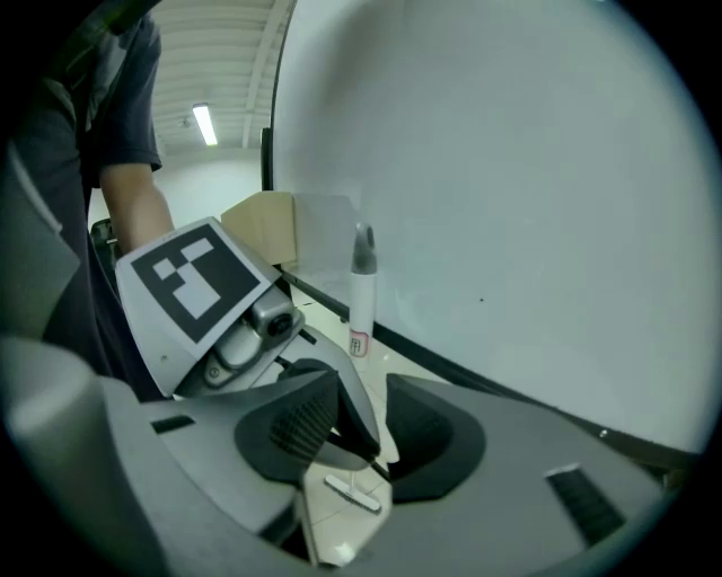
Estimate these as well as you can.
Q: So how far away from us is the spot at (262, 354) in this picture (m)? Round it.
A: 0.09 m.
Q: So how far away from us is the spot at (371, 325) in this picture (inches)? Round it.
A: 6 in.
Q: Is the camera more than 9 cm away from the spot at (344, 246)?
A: Yes.
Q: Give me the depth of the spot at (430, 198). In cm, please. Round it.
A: 9 cm.
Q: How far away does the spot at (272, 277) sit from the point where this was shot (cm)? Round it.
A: 10 cm.
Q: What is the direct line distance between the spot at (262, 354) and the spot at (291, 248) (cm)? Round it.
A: 20 cm.
